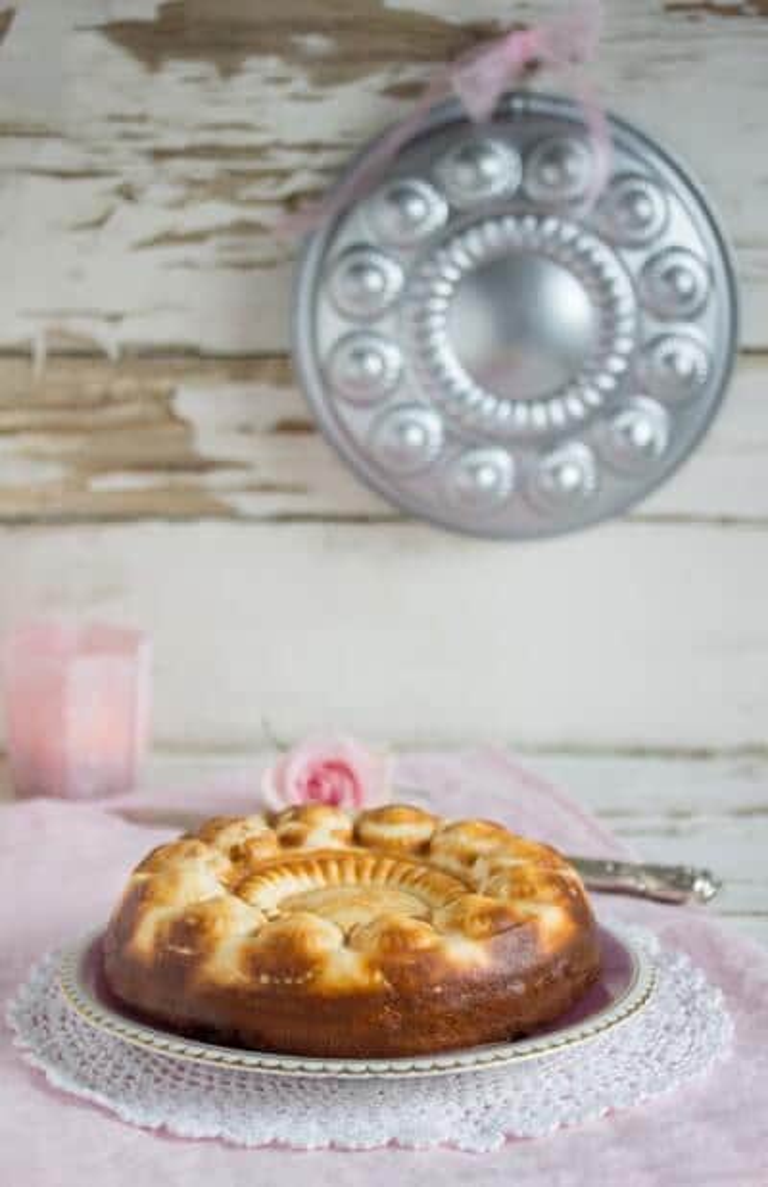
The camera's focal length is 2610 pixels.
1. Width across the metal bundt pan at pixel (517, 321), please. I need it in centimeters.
It's about 31.1 centimeters across.
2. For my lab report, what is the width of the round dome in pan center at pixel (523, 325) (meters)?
0.106 meters, roughly.
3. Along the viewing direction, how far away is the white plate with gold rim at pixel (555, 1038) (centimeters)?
Estimated at 114.5 centimeters.
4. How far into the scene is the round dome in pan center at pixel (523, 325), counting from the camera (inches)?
The depth is 74.4 inches.
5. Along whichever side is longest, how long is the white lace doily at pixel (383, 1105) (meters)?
Estimated 0.299 meters.
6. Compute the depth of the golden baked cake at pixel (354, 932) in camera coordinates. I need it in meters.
Roughly 1.183 meters from the viewpoint.
